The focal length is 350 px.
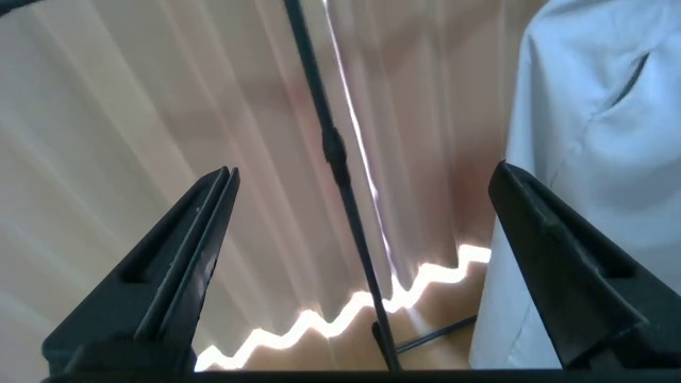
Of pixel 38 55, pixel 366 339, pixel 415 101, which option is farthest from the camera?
pixel 366 339

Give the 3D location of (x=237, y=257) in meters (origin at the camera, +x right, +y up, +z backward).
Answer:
(-0.254, -0.171, -0.883)

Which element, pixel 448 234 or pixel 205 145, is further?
pixel 448 234

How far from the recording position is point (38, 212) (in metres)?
0.697

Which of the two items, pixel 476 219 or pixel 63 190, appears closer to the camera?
pixel 63 190

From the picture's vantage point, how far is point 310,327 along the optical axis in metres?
1.073

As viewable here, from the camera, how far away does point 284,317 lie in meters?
1.055

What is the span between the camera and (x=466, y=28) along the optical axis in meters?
0.683

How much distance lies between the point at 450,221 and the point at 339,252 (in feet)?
1.112

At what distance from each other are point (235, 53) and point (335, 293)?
0.729 metres

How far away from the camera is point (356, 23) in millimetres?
629

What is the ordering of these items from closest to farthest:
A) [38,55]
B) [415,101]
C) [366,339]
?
[38,55], [415,101], [366,339]

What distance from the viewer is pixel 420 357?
0.994 meters

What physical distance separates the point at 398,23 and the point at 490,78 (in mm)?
263

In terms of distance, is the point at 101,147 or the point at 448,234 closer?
the point at 101,147

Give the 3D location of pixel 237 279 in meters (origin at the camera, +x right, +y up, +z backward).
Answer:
(-0.265, -0.236, -0.922)

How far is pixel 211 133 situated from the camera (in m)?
0.686

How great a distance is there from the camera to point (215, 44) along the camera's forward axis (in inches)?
23.52

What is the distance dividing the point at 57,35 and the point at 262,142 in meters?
0.367

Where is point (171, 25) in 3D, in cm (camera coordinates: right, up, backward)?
(-27.3, 27.6, -56.7)

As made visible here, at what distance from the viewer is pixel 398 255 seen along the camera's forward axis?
1030 mm

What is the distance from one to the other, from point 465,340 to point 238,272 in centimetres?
68.5

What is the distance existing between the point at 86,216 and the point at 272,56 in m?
0.520
